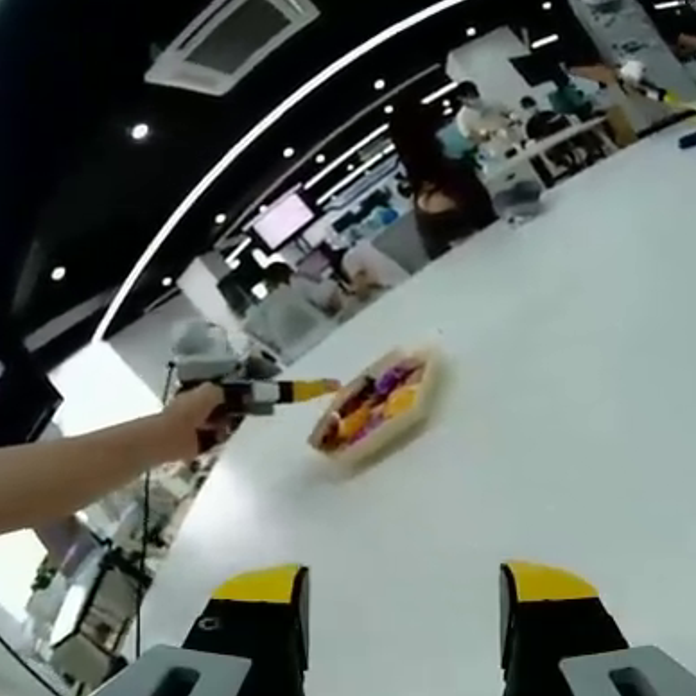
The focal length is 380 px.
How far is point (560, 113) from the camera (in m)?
2.75
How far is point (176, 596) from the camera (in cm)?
47.5
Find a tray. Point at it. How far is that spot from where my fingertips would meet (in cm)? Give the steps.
Where the fingertips would meet: pixel (436, 545), depth ~ 12.8 cm
Tray: pixel (402, 417), depth ~ 40.7 cm
Forward = object depth - fingertip depth = 40.7 - 12.8 = 27.9 cm
Right of the fingertips ~ -1.3 cm
Down from the fingertips ~ -2.7 cm
Distance = sqrt(forward**2 + right**2 + down**2) = sqrt(27.9**2 + (-1.3)**2 + (-2.7)**2) = 28.1 cm
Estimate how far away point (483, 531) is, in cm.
25.1
